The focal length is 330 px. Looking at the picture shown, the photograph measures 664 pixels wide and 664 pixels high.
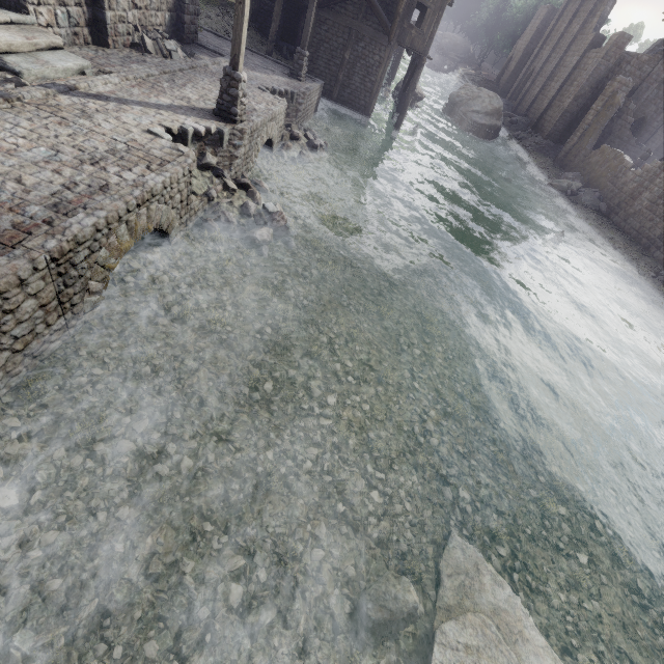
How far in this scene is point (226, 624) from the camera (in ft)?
13.7

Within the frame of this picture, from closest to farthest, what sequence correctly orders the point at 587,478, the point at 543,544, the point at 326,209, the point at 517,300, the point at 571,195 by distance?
the point at 543,544 → the point at 587,478 → the point at 326,209 → the point at 517,300 → the point at 571,195

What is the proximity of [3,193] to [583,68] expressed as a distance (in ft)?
158

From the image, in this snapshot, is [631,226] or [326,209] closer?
[326,209]

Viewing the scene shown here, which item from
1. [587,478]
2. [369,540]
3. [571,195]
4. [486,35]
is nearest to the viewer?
[369,540]

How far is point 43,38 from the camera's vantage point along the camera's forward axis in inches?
339

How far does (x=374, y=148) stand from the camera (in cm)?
2039

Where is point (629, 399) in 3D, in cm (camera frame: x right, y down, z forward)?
(1012, 231, 1130)

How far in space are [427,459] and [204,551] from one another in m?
4.48

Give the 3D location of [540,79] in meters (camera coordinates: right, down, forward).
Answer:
(26.16, -31.77, 41.75)

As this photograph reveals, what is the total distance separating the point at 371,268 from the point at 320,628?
30.1 ft

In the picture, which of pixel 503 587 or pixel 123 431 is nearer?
pixel 123 431

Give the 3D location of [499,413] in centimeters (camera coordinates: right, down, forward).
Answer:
(438, 213, 868)

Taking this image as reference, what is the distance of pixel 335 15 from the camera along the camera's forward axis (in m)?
20.0

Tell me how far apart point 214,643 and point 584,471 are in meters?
8.94

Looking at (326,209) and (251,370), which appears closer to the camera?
(251,370)

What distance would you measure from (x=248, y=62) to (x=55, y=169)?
14.8 meters

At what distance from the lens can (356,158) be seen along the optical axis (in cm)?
1786

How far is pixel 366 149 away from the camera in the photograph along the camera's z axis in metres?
19.6

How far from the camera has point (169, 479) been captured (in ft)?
16.2

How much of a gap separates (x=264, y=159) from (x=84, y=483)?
40.9 feet

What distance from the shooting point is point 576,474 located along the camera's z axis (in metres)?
8.21

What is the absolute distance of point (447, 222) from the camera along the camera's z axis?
54.9 feet
